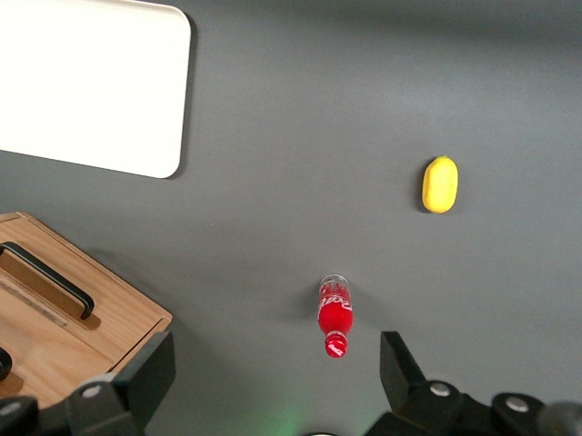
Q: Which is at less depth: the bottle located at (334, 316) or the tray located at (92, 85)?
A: The bottle, I think.
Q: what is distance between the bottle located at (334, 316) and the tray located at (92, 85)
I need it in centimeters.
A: Estimated: 53.1 cm.
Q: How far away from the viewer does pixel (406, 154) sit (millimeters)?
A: I'd estimate 560 mm.
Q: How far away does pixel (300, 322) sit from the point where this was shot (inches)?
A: Estimated at 25.2 in.
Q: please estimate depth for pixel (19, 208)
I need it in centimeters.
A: Pixel (19, 208) sits about 63.0 cm away.
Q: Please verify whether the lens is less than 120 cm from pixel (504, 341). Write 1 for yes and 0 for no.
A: 1
